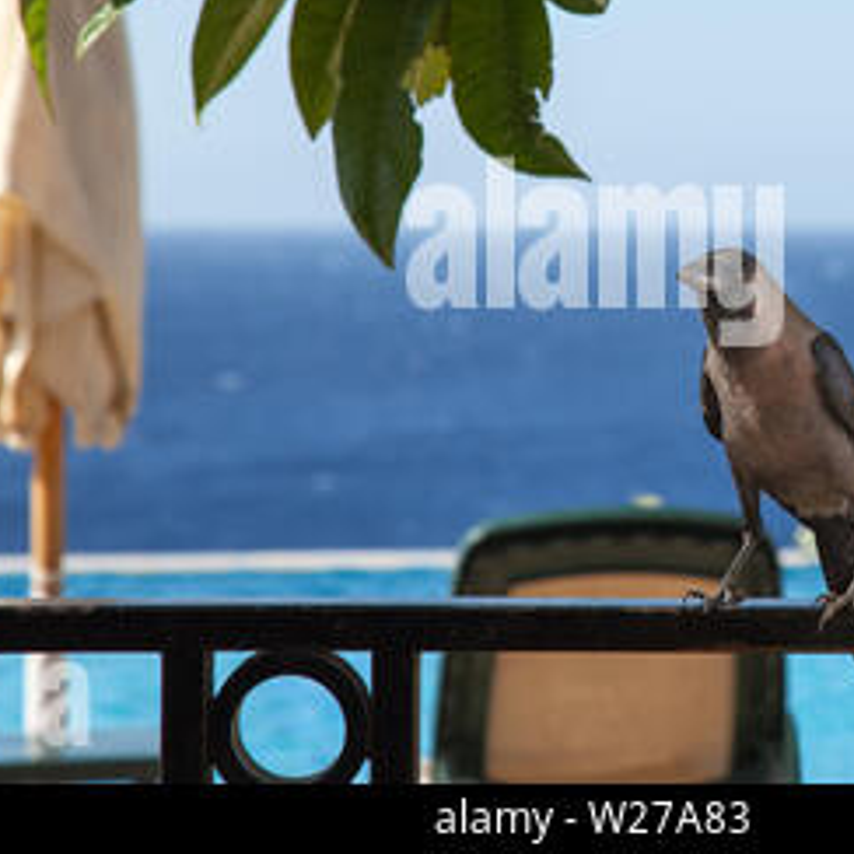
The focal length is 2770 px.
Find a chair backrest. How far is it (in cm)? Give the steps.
Location: (614, 684)
Endpoints: (449, 656), (782, 680)
Size in the image = √((782 − 449)² + (680 − 656)²) = 334 px
Actual size ≈ 49.9 cm
Depth = focal length × actual size / size in the image = 2770 × 49.9 / 334 = 413.8 cm
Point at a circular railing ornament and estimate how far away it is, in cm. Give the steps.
Location: (302, 670)
Endpoints: (208, 733), (369, 701)
Size in the image = √((369 − 208)² + (733 − 701)²) = 164 px
Actual size ≈ 13.3 cm
Depth = focal length × actual size / size in the image = 2770 × 13.3 / 164 = 224.6 cm
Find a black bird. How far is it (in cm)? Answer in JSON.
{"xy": [792, 435], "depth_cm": 246.7}
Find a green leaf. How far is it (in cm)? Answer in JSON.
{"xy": [383, 71], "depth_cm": 224.0}
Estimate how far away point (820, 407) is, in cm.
246.2
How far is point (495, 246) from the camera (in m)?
2.37
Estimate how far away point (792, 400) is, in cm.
246.2
